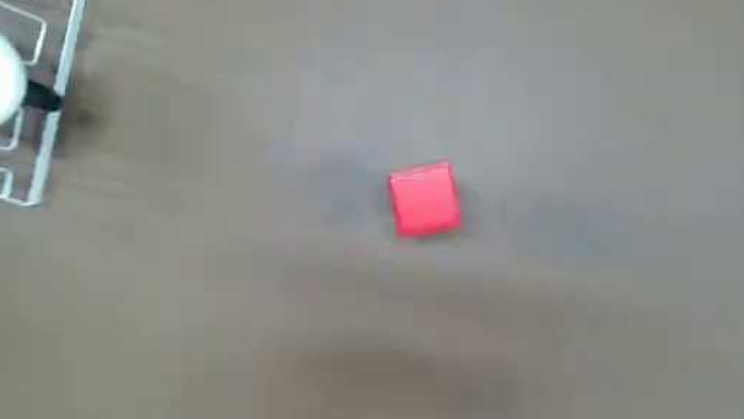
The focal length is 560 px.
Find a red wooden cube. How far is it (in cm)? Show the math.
Position in the image: (422, 192)
Opposite edges: (418, 166), (431, 234)
Span in pixels = sqrt((431 - 418)^2 + (234 - 166)^2) = 69 px
Actual span ≈ 5.3 cm
Distance = focal length * actual span / span in pixels = 560 * 5.3 / 69 = 43.0 cm
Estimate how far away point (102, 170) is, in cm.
56.1
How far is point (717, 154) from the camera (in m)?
0.514
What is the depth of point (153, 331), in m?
0.577
